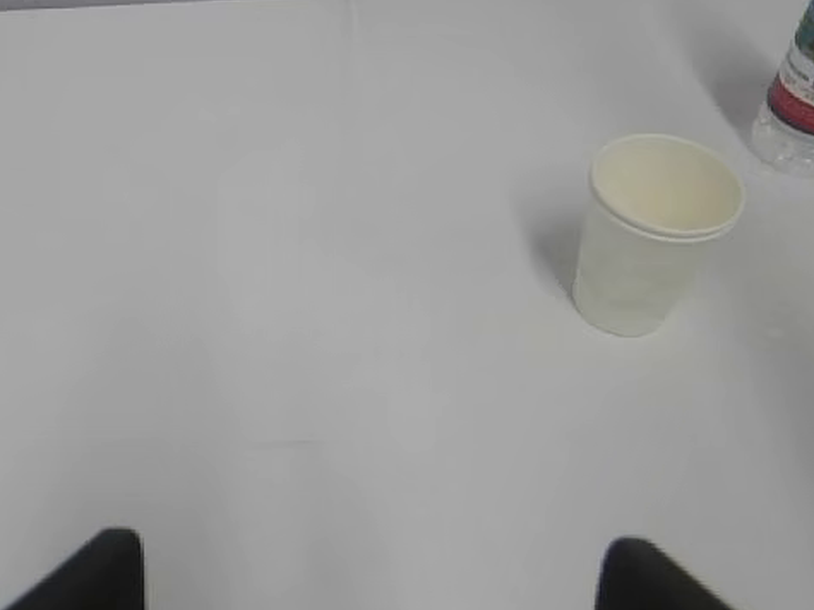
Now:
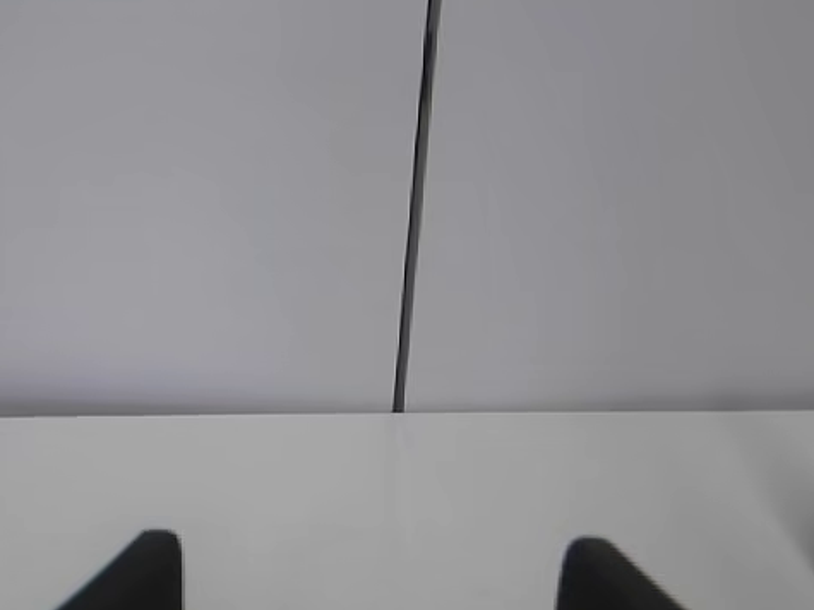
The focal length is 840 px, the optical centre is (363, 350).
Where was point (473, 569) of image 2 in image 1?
[418, 107]
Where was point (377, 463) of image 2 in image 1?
[334, 30]
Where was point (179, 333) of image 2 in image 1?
out of view
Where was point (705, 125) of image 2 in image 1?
out of view
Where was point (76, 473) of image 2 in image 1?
[59, 47]
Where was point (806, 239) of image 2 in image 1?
out of view
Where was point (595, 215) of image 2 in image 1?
out of view
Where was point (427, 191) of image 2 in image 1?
out of view
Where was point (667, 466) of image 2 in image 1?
[597, 20]
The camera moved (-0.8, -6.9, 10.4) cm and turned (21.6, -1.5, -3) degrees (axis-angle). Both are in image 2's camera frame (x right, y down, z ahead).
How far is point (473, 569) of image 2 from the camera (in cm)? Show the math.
In image 1: (418, 107)
Lens distortion: small
Corrected for the turn = (418, 107) rotated by (-21.6, 1.5, 3) degrees = (442, 434)
Parallax in y = 434 − 569 = -135 px
Pixels from centre = 434 − 350 = 84 px
Depth = (focal length × move down − pixels from centre × move ahead) ÷ parallax = (840 × (-6.9) − 84 × 10.4) ÷ (-135) = (-5796 − 873.6) ÷ (-135) = -6669.6 ÷ (-135) = 49.4 cm
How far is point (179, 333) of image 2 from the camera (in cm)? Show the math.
In image 1: out of view, so can't triangulate
Estimated depth ≈ 64.4 cm
